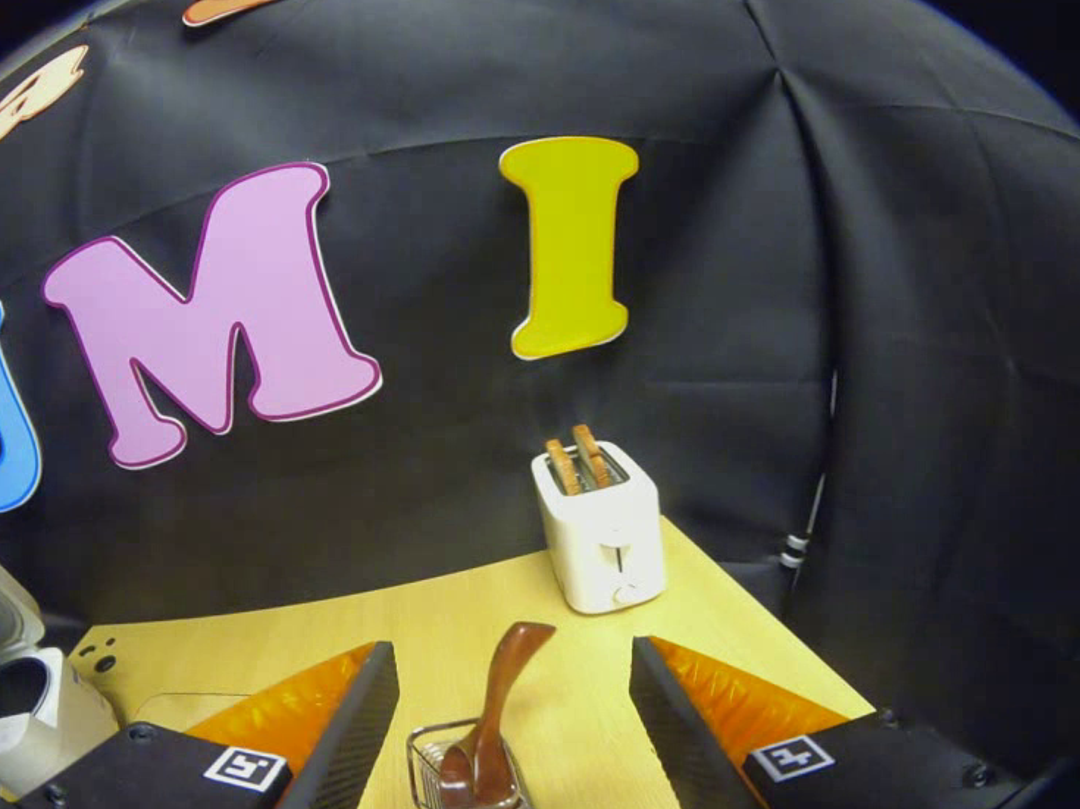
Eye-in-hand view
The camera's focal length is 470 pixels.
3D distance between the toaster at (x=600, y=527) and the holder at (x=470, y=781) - 311 mm
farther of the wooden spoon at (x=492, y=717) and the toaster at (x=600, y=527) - the toaster
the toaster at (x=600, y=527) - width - 128 mm
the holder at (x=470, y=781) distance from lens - 267 mm
